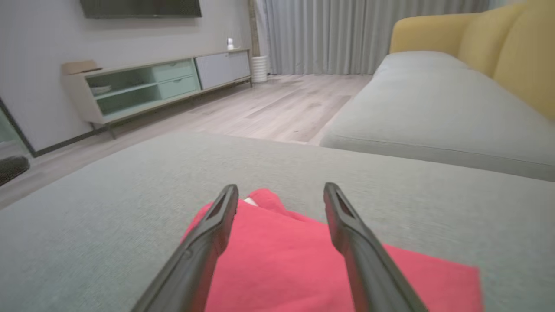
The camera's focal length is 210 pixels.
<question>camera to pixel (x=380, y=14) distance pls
I need it in cm. Roughly is fine.</question>
<answer>Approximately 281 centimetres</answer>
<question>What margin of depth does pixel (x=451, y=94) have over pixel (x=210, y=145) (cm)? Roughly is fine.</question>
<answer>Approximately 20 centimetres</answer>
<question>Say whether the red garment at (x=281, y=264) sits closer to the lens than pixel (x=303, y=148) does. (yes/no)</question>
<answer>Yes</answer>
<question>What is the depth value of pixel (x=419, y=129) (cm)? Roughly is fine.</question>
<answer>Approximately 49 centimetres</answer>
<question>camera distance: pixel (x=469, y=142) less than pixel (x=244, y=164)? (yes/no)</question>
<answer>No</answer>
<question>how far is it pixel (x=451, y=94) to pixel (x=380, y=14)
I need it in cm. Roughly is fine.</question>
<answer>Approximately 299 centimetres</answer>
